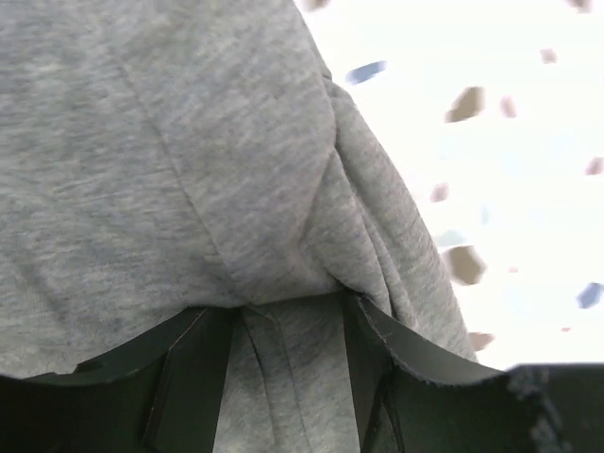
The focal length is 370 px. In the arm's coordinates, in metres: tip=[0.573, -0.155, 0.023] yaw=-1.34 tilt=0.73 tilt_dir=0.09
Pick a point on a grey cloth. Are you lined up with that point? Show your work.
Grey cloth: pixel (190, 164)
Spot straight below the gripper: (287, 290)
Error right in the picture: about -0.034 m
Error up in the picture: about 0.049 m
Picture right, in the arm's axes = (cos(yaw), sin(yaw)) = (cos(-1.34), sin(-1.34)) = (0.229, -0.973)
Picture up, in the arm's axes = (-sin(yaw), cos(yaw)) = (0.973, 0.229)
Move = error right * picture right + error up * picture up = -0.034 * (0.229, -0.973) + 0.049 * (0.973, 0.229) = (0.040, 0.044) m
Target = tip + move = (0.573, -0.155) + (0.040, 0.044) = (0.613, -0.111) m
Length of the move = sqrt(0.040^2 + 0.044^2) = 0.059 m
Lined up (within 0.02 m)? 0.059 >= 0.02, so no
